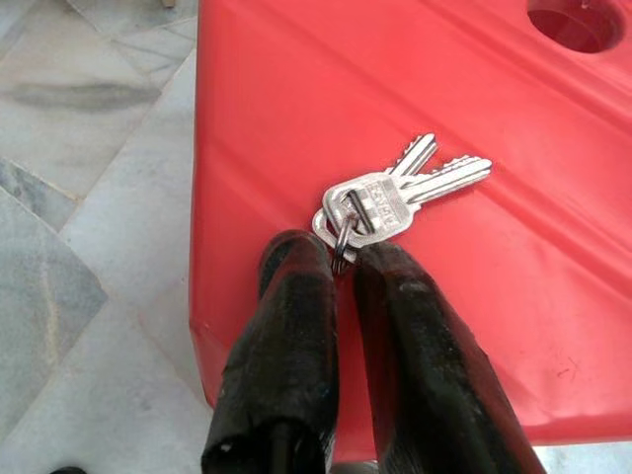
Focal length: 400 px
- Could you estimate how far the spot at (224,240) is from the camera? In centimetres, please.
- ~10.8 cm.
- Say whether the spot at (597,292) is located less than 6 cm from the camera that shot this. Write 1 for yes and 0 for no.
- 0
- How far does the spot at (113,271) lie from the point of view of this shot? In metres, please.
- ~0.569 m.
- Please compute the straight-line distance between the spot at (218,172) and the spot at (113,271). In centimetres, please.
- ~53.0 cm.
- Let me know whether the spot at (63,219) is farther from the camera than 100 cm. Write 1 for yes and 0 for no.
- 0
